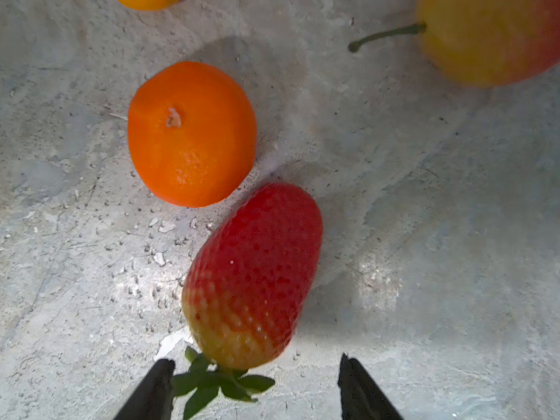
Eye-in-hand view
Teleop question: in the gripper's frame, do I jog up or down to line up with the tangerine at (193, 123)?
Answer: Up.
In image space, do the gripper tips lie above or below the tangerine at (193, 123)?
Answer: Below.
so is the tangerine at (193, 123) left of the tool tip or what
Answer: Yes.
